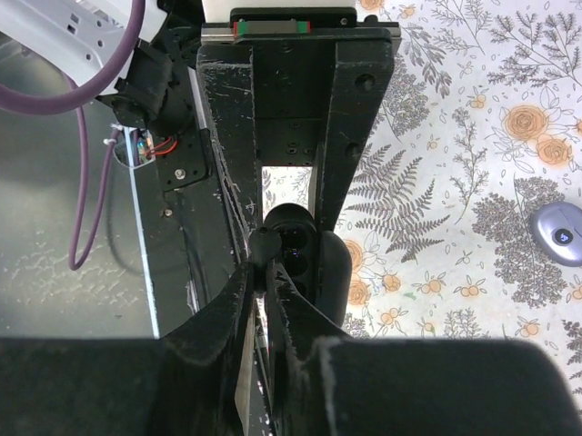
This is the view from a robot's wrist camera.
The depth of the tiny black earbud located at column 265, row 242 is 0.15 meters.
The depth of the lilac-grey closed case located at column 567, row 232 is 0.38 meters.
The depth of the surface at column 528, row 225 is 0.41 meters.
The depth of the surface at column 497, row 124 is 0.44 meters.
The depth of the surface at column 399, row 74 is 0.48 meters.
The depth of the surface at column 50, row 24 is 0.32 meters.
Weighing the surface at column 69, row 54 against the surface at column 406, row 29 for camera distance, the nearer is the surface at column 69, row 54.
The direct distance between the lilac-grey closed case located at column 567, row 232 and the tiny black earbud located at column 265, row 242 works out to 0.35 meters.
